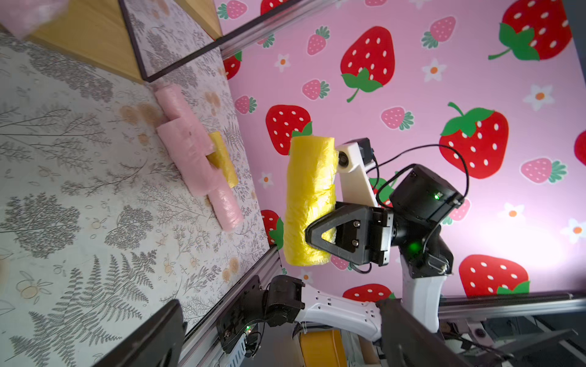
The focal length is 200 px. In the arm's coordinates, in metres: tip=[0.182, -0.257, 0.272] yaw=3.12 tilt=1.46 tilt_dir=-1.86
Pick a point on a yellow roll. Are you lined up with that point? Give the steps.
Yellow roll: at (312, 153)
Going straight down, the gripper lands: left of the picture
Gap right in the picture: about 0.024 m
Gap up in the picture: about 0.140 m
Picture right, in the arm's axes = (cos(yaw), sin(yaw)) = (cos(3.12), sin(3.12)) = (-1.000, 0.022)
Picture up, in the arm's axes = (-sin(yaw), cos(yaw)) = (-0.022, -1.000)
Move = gap right * picture right + gap up * picture up = 0.024 * (-1.000, 0.022) + 0.140 * (-0.022, -1.000) = (-0.027, -0.139) m
New position = tip + move = (0.182, -0.257) + (-0.027, -0.139) = (0.155, -0.396) m
Length of the move = sqrt((-0.027)^2 + (-0.139)^2) = 0.142 m
Lined up (within 0.02 m)? 0.142 >= 0.02, so no
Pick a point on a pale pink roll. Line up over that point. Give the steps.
Pale pink roll: at (226, 208)
Going straight down, the gripper lands: left of the picture
Gap right in the picture: about 0.173 m
Gap up in the picture: about 0.280 m
Picture right, in the arm's axes = (cos(yaw), sin(yaw)) = (cos(3.12), sin(3.12)) = (-1.000, 0.022)
Picture up, in the arm's axes = (-sin(yaw), cos(yaw)) = (-0.022, -1.000)
Move = gap right * picture right + gap up * picture up = 0.173 * (-1.000, 0.022) + 0.280 * (-0.022, -1.000) = (-0.179, -0.276) m
New position = tip + move = (0.182, -0.257) + (-0.179, -0.276) = (0.003, -0.533) m
Length of the move = sqrt((-0.179)^2 + (-0.276)^2) = 0.329 m
Lined up already (within 0.02 m)? 0.329 >= 0.02, so no
